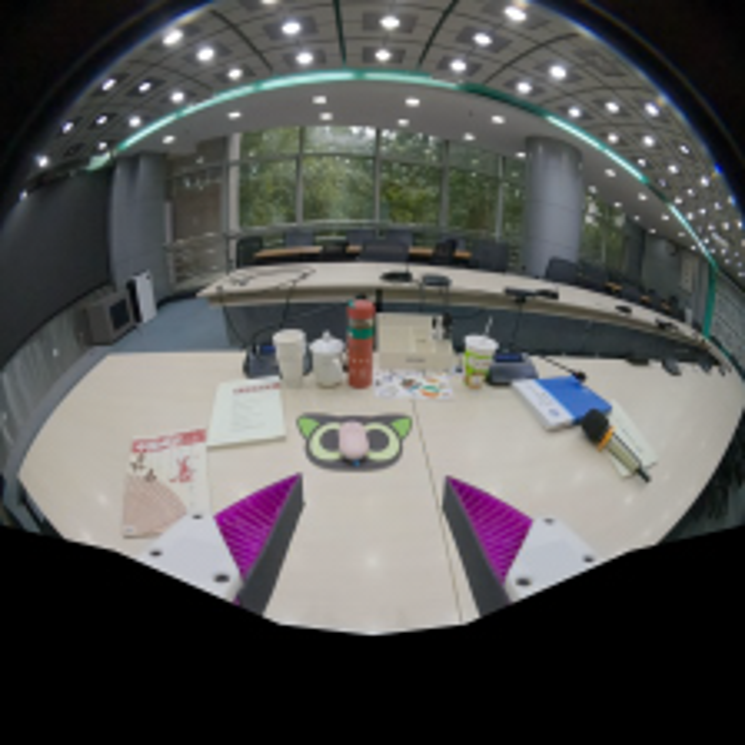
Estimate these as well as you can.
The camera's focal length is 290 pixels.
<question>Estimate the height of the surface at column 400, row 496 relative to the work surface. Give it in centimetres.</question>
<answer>0.0</answer>
